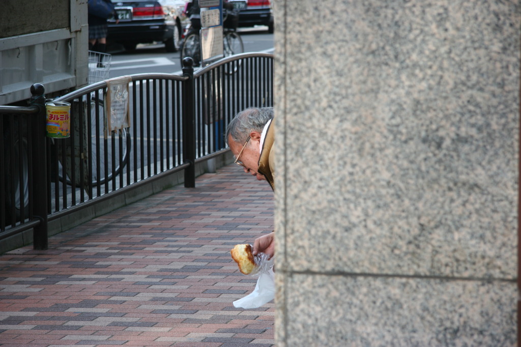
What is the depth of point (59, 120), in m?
10.945
